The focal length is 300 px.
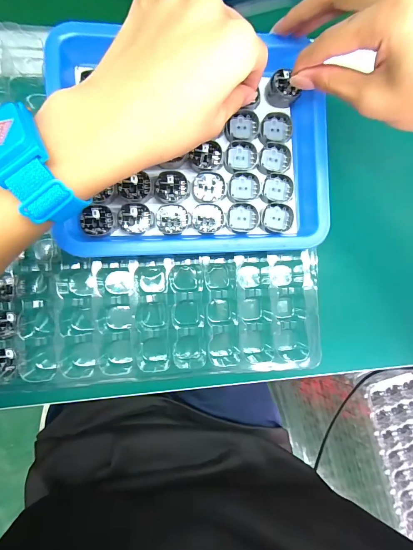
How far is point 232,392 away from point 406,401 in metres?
0.31

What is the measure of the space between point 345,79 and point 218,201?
4.85 inches

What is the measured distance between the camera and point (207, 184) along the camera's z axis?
0.831 ft

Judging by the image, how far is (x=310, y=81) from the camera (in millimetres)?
229

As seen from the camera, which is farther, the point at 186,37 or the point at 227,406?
the point at 227,406

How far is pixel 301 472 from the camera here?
322mm

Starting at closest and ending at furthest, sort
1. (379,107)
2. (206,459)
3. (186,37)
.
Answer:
(186,37), (379,107), (206,459)

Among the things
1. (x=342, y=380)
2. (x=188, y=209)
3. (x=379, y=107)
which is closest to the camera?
(x=379, y=107)

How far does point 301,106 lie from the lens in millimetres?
264

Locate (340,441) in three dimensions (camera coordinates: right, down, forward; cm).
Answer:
(25.5, 31.7, 57.3)

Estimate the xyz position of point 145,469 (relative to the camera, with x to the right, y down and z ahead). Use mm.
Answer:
(-63, 203, 313)

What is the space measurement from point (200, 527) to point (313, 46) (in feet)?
1.19

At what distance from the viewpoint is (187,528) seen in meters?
0.22

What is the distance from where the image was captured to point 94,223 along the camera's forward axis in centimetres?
24.3

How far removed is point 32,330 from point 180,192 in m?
0.18

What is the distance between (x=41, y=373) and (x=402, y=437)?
1.708 feet

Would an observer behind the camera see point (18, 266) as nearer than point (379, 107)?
No

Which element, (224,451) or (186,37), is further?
(224,451)

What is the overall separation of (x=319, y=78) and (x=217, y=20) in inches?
3.98

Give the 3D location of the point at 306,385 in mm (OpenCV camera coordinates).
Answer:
(230, 256, 694)

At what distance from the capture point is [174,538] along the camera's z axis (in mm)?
213

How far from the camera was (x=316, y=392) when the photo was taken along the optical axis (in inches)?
24.55

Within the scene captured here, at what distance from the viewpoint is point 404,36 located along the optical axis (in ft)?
0.56
